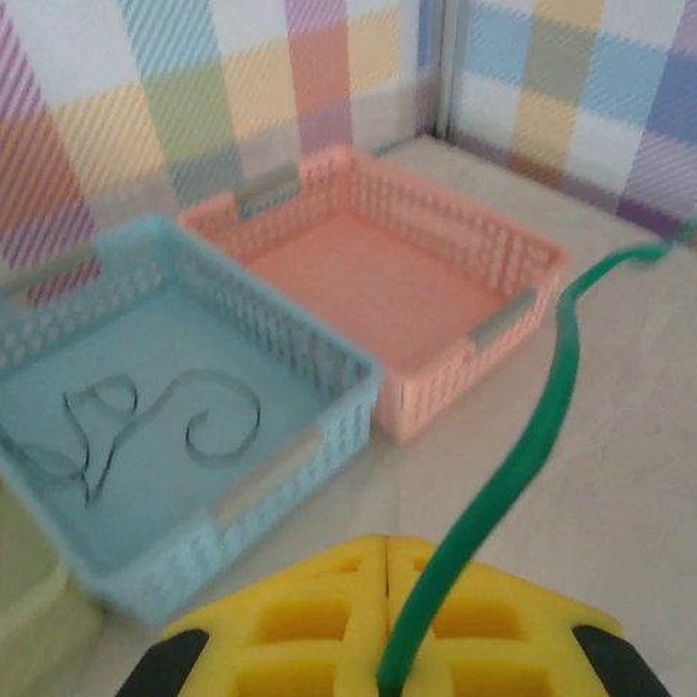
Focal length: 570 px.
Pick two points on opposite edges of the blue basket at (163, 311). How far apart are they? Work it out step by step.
Actual size ≈ 21.5 cm
Opposite edges: (18, 493), (258, 280)
Size in the image = √((258 − 18)² + (493 − 280)²) = 321 px
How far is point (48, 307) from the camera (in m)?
0.47
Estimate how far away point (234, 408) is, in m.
0.46
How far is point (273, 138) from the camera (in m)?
0.67
